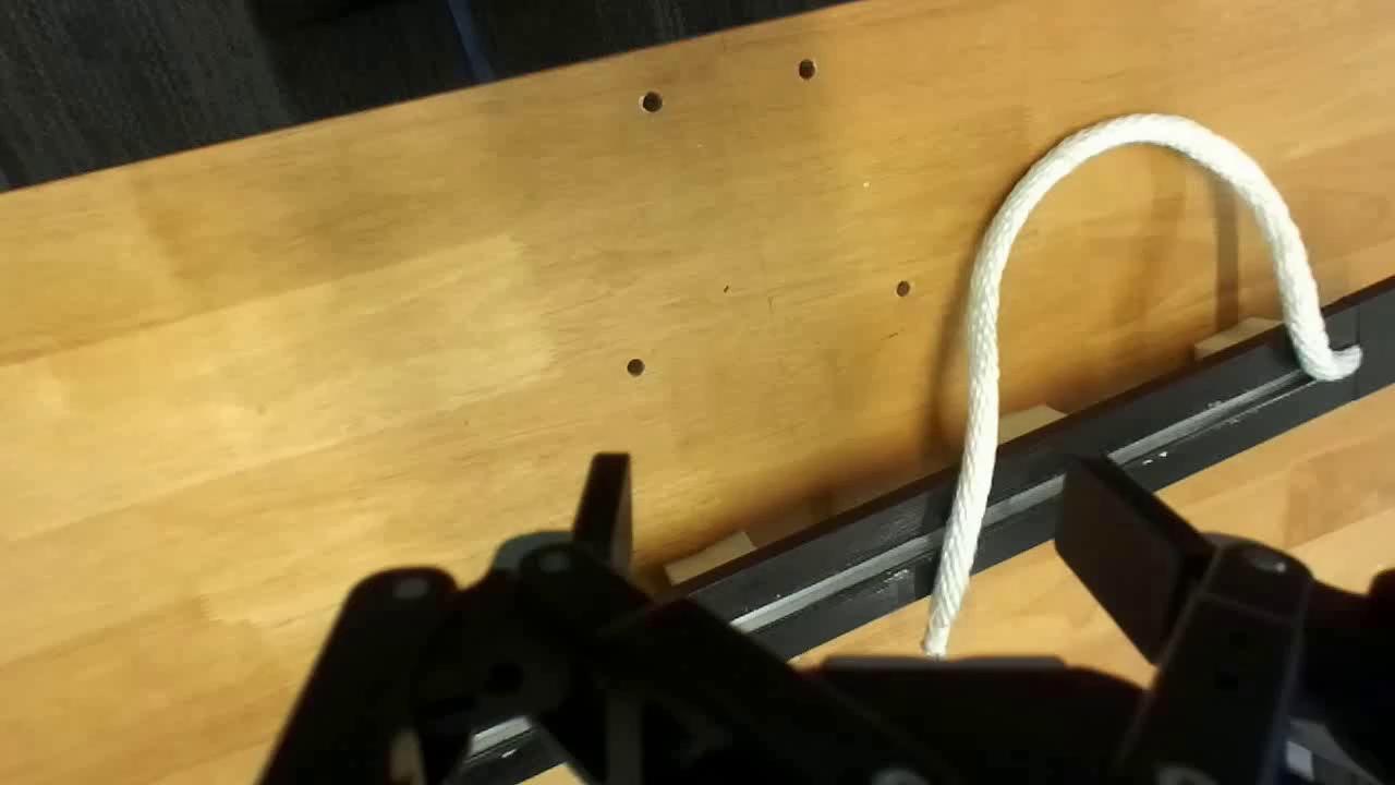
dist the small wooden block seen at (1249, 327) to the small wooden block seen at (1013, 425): 0.178 m
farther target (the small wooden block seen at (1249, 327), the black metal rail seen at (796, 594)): the small wooden block
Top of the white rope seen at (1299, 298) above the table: 0.067 m
